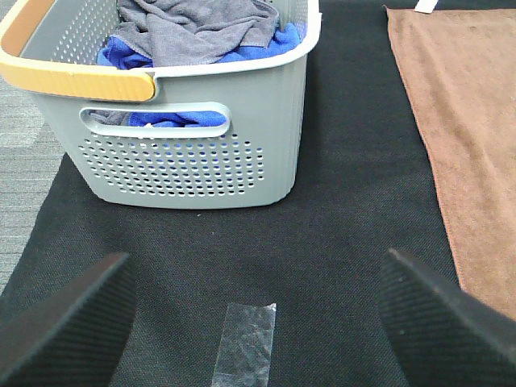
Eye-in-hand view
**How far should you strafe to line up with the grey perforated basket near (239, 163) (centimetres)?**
Left: 1.3 centimetres.

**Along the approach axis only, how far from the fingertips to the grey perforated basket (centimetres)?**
About 24.3 centimetres.

